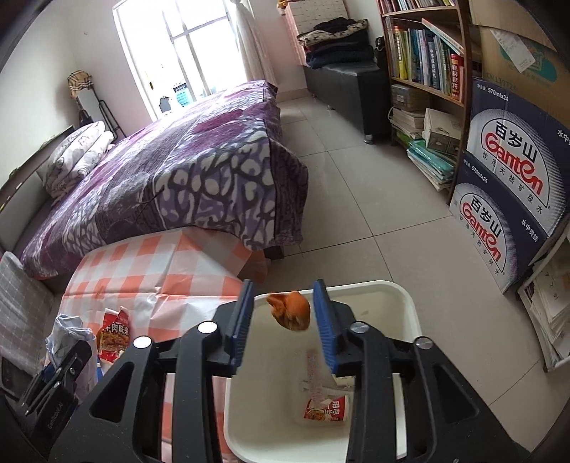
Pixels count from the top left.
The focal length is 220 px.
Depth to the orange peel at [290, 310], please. Approximately 10.9 centimeters.
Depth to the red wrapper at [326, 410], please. Approximately 30.8 centimeters.
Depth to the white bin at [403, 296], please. Approximately 23.2 centimeters.
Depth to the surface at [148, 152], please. Approximately 62.0 centimeters.
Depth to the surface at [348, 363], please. Approximately 5.9 centimeters.
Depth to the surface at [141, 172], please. Approximately 51.1 centimeters.
